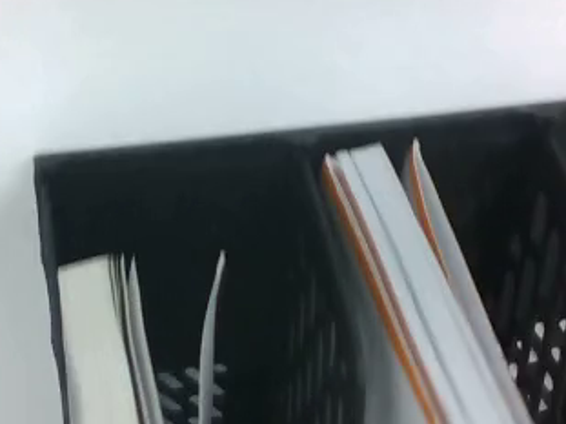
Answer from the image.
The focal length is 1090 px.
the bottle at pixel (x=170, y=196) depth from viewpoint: not in view
the point at (x=201, y=299) distance from lens: 16 in
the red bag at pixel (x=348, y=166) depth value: red bag not visible
distance from camera to the stand at pixel (x=171, y=177): 14 in
depth to the point at (x=26, y=401): 18 in
